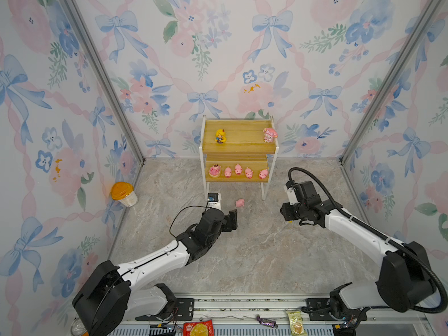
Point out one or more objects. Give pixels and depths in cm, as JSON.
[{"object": "yellow bear toy", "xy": [220, 133], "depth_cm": 78.7}, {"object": "pink bear toy on cookie", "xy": [214, 171], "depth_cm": 92.4}, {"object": "pink pig toy lying", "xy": [248, 173], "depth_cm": 92.8}]
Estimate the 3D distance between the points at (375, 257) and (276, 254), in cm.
45.6
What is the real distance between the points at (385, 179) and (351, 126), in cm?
32.4
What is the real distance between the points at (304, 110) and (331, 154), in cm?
37.9
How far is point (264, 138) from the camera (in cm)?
82.5
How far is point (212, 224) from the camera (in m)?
0.613
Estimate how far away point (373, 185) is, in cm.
102.4
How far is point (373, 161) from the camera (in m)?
1.023
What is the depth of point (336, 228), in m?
0.569
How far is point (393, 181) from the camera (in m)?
0.894
